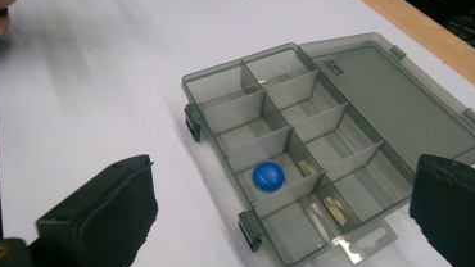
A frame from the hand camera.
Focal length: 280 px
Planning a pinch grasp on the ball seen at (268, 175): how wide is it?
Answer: From the image, the width of the ball seen at (268, 175) is estimated at 1.0 inches.
